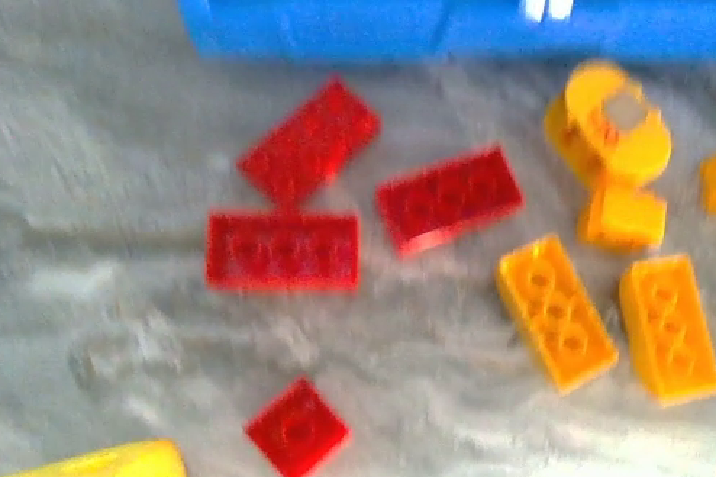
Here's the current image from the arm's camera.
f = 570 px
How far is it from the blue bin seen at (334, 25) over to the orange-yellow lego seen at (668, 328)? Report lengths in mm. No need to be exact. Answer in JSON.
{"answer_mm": 208}
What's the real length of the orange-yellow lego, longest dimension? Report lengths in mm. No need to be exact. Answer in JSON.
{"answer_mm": 68}
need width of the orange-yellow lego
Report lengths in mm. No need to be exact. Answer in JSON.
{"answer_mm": 37}
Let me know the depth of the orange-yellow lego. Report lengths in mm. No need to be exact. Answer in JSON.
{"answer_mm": 273}
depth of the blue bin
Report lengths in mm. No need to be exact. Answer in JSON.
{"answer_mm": 244}
